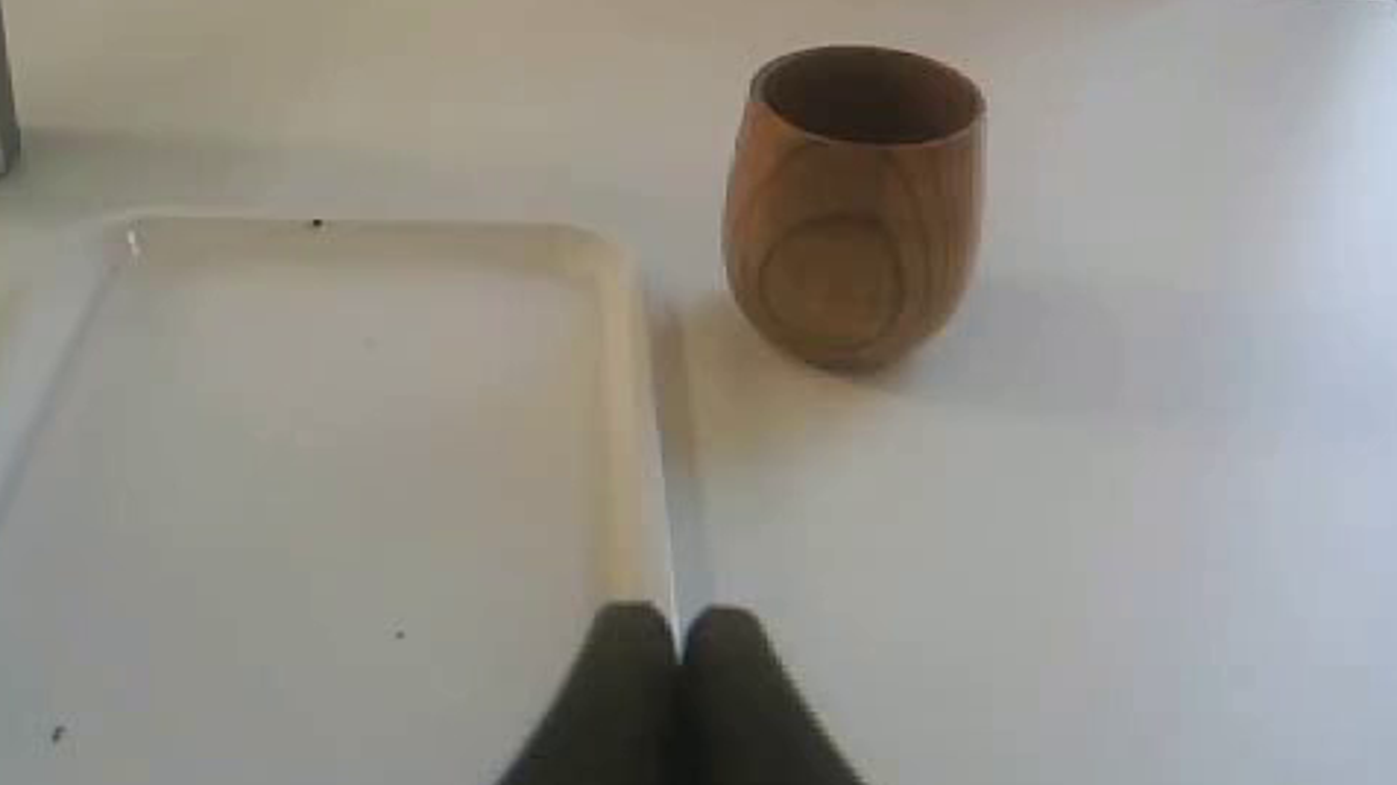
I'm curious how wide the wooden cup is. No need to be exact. That'd be about 3 inches.
